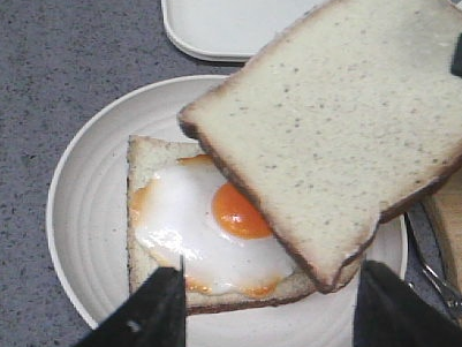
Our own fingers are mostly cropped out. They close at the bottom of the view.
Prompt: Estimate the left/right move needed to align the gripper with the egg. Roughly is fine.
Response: That's 4 cm to the left.

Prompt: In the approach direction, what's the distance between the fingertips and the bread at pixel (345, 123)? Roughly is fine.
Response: Around 16 cm to go.

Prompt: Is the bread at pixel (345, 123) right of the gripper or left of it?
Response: I'm going with right.

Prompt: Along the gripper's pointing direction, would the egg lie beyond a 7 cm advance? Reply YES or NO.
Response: YES

